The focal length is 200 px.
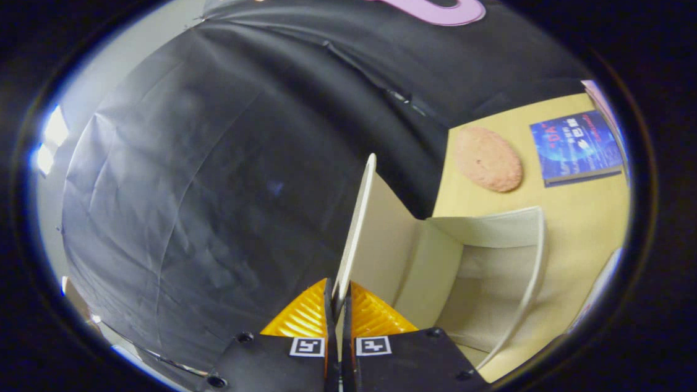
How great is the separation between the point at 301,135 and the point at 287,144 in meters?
0.05

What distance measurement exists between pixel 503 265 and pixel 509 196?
175mm

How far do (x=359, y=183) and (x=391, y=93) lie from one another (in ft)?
1.34

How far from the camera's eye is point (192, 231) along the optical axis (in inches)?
15.08

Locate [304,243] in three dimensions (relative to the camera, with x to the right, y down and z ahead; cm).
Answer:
(-11.7, 14.7, 52.0)

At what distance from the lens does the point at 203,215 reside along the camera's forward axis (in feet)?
1.32

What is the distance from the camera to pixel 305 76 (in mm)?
537

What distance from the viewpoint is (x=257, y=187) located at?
477 millimetres

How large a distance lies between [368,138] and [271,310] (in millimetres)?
672

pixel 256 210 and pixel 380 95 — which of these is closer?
pixel 256 210

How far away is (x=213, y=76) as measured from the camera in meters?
0.41

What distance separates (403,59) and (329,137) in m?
0.41

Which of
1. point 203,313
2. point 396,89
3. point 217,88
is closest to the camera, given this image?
point 203,313

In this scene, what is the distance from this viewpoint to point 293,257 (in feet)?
1.66

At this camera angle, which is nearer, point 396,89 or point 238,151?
point 238,151

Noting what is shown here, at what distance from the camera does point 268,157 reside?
493mm

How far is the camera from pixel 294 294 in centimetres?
49.4

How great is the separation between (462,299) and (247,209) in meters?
0.54

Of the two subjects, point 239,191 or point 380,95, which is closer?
point 239,191

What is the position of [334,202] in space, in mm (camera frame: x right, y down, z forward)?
(-39, 21, 562)

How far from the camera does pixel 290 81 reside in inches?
20.37

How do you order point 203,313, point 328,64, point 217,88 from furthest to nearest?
point 328,64, point 217,88, point 203,313

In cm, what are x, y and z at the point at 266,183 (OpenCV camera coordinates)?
(-20.8, -3.9, 48.9)
